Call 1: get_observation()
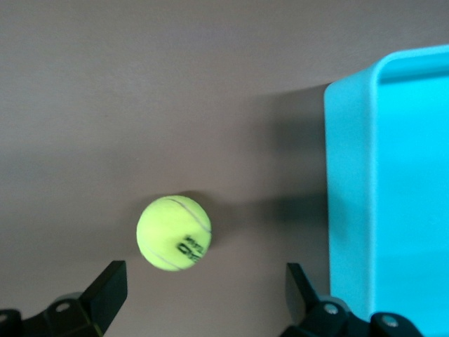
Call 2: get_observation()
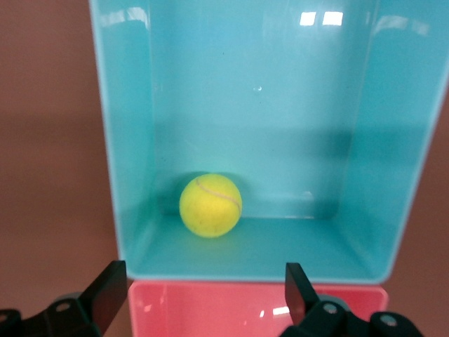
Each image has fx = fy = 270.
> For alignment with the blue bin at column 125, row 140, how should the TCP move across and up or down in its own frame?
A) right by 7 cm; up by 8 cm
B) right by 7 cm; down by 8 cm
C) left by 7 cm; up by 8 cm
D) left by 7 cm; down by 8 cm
C) left by 7 cm; up by 8 cm
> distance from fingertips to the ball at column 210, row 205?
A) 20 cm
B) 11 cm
B) 11 cm
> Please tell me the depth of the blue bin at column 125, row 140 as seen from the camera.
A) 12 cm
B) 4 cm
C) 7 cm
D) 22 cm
D) 22 cm
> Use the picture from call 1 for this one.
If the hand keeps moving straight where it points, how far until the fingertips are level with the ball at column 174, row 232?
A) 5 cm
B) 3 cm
A) 5 cm
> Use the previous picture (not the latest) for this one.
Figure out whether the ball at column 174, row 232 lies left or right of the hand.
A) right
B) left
B) left
